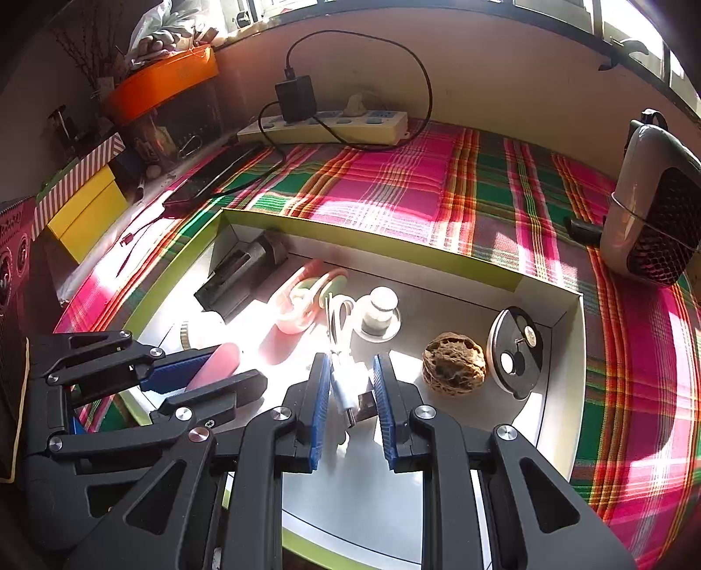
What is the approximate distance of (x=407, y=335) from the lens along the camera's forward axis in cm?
14.1

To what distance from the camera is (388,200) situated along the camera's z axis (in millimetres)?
217

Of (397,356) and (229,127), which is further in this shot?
(229,127)

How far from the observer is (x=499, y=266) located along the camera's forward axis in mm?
118

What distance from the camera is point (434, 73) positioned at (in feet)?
0.907

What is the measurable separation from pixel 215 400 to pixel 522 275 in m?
0.155

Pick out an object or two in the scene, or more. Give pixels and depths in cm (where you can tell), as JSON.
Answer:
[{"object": "power strip", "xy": [365, 131], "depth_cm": 28.4}, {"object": "coiled white cable", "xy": [344, 382]}, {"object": "small heater", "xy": [653, 211]}, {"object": "walnut", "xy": [454, 364], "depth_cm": 10.3}, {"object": "round black disc", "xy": [517, 351], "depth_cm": 10.7}, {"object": "white knob", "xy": [378, 314], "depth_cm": 12.2}]

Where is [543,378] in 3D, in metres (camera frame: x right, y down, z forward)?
(0.105, 0.046, 0.112)

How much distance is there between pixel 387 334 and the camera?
0.437ft

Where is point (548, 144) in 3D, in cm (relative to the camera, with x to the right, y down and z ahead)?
(30.2, -22.6, 27.4)

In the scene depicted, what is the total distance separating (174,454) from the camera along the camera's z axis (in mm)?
55

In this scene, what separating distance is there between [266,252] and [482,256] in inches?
5.73

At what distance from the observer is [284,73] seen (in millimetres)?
352

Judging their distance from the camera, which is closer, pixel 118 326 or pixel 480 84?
pixel 118 326

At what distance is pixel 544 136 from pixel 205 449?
48.2 cm

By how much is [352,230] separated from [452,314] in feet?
0.239

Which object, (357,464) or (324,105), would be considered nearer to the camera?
(357,464)

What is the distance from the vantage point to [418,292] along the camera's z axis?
0.506ft
